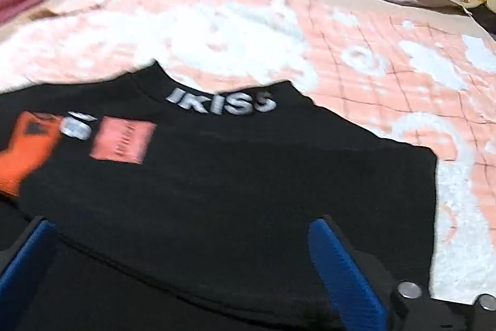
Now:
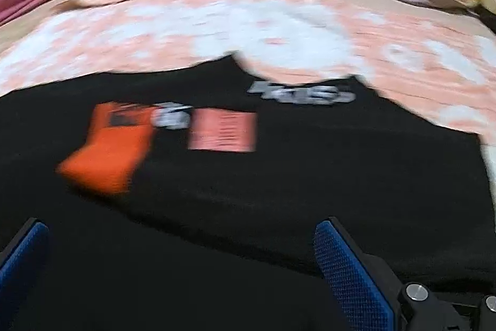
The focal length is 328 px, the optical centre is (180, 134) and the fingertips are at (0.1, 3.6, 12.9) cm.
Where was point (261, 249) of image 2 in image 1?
[115, 259]
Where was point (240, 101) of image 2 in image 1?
[152, 110]
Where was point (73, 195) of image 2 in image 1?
out of view
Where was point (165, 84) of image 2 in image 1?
[84, 94]
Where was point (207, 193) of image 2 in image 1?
[83, 201]
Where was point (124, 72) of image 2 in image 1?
[62, 81]
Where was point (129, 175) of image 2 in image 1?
[24, 180]
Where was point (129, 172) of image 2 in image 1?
[24, 178]
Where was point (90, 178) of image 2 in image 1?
out of view
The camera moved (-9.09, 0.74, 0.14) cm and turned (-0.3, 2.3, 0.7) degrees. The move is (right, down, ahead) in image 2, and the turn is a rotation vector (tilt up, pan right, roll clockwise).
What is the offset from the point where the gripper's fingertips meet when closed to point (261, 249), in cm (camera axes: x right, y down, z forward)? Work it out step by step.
Match in image 1: (115, 259)
Lens distortion: small
Without the rotation = (115, 259) rotated by (0.3, -2.3, -0.7) degrees = (103, 259)
Shift in x = 103 - 261 = -158 px
Pixels from centre = 103 - 180 = -77 px
Depth = (focal length * move right - pixels from centre * move ahead) / shift = (328 * (-9.09) - (-77) * 0.14) / (-158) = (-2981.52 - (-10.78)) / (-158) = -2970.74 / (-158) = 18.8 cm
Right of the camera ~ 5.0 cm
Down from the camera ~ 7.0 cm
From the fingertips = (right, down, depth) - fingertips = (5.0, 7.0, 18.8) - (0.1, 3.6, 12.9) = (4.9, 3.4, 5.9) cm
Would the fingertips close on that exact spot? no
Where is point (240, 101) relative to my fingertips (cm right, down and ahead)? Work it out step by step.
Match in image 1: (152, 110)
Lens distortion: small
Without the rotation = (152, 110) rotated by (0.3, -2.3, -0.7) degrees = (138, 109)
Shift in x = 138 - 240 = -102 px
Pixels from centre = 138 - 180 = -42 px
Depth = (focal length * move right - pixels from centre * move ahead) / shift = (328 * (-9.09) - (-42) * 0.14) / (-102) = (-2981.52 - (-5.88)) / (-102) = -2975.64 / (-102) = 29.2 cm
Right of the camera = (x - centre x) * depth / focal length = (240 - 180) * 29.2 / 328 = 5.3 cm
Down from the camera = (y - centre y) * depth / focal length = (101 - 134) * 29.2 / 328 = -2.9 cm
From the fingertips = (right, down, depth) - fingertips = (5.3, -2.9, 29.2) - (0.1, 3.6, 12.9) = (5.2, -6.5, 16.3) cm
Would the fingertips close on that exact spot? no
